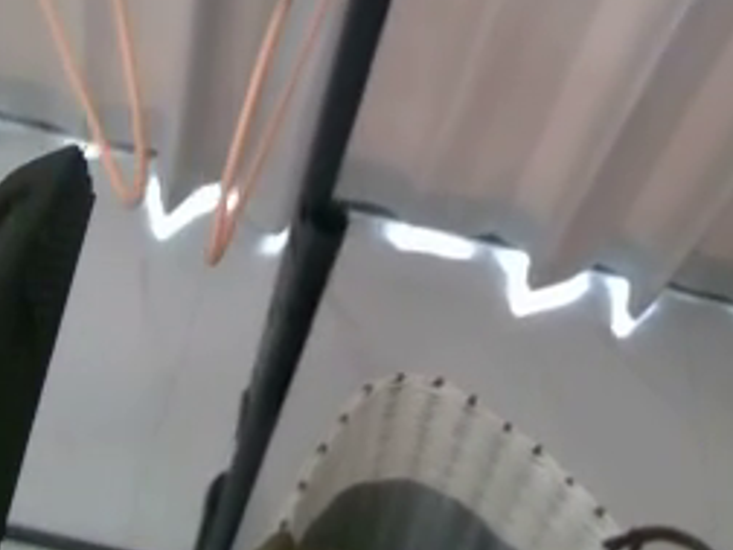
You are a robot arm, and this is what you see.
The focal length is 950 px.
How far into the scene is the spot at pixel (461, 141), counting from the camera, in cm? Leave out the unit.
144.9
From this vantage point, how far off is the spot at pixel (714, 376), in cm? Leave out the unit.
158.6
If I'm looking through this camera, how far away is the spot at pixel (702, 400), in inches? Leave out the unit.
61.0
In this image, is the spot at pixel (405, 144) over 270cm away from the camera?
no
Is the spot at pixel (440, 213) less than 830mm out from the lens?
no
